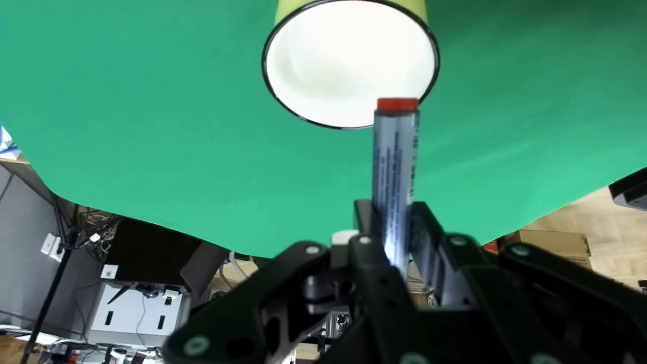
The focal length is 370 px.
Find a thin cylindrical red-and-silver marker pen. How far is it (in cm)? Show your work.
Pixel: (395, 161)
Endpoints: (372, 187), (413, 189)
Apparent size = √((413 − 372)² + (189 − 187)²) = 41 px
Real size ≈ 1.7 cm
Distance = focal length × real size ÷ apparent size = 370 × 1.7 ÷ 41 = 15.3 cm
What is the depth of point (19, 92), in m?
0.359
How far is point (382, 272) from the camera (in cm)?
10.2
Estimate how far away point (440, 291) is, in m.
0.129
